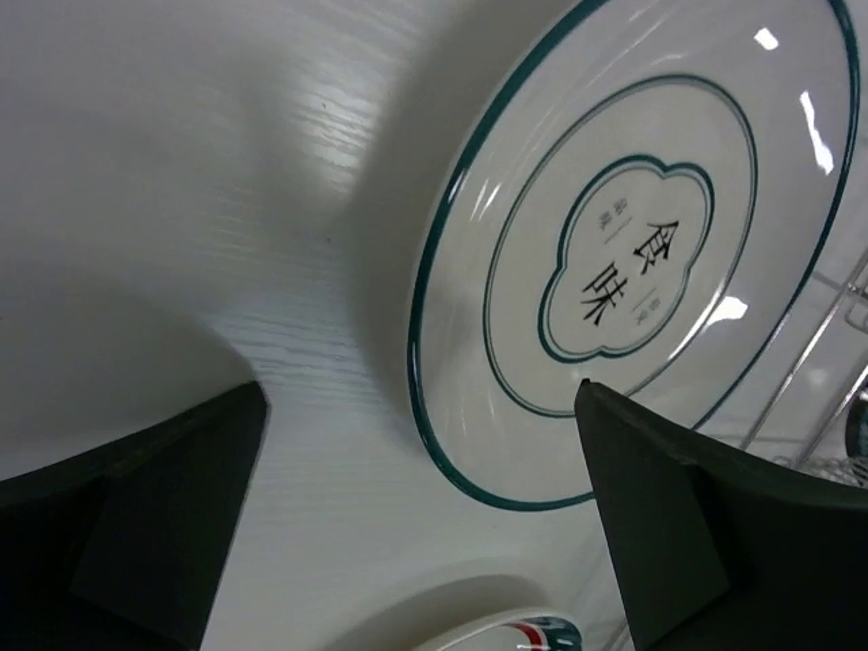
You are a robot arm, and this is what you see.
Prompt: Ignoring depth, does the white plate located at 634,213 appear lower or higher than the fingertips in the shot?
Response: Higher.

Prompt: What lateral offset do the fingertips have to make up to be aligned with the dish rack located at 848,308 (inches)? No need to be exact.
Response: right: 10

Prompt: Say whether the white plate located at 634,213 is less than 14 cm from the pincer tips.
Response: Yes.

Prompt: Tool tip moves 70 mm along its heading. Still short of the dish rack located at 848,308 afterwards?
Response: Yes.

